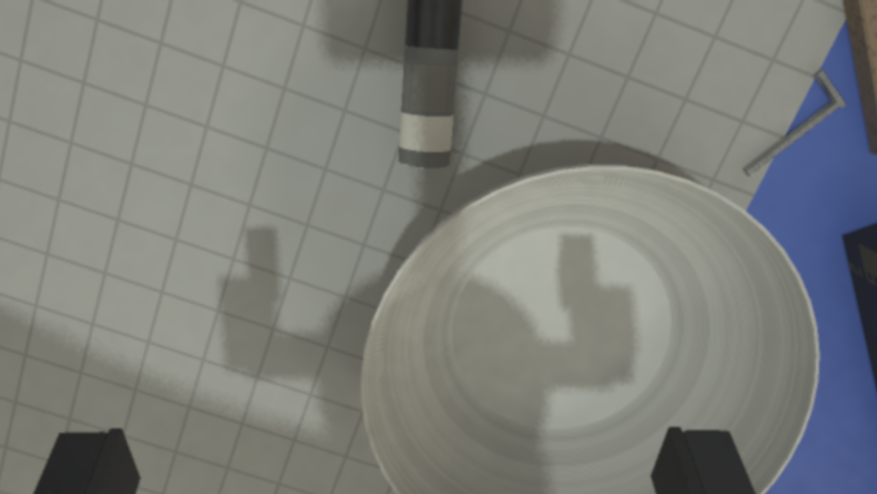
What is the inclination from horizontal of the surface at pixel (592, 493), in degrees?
51 degrees.
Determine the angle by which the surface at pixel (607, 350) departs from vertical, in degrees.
90 degrees.
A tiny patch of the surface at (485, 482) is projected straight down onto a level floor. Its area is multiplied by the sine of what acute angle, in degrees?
37 degrees.
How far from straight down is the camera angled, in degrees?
17 degrees.
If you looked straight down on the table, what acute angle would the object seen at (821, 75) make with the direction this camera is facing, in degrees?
54 degrees.
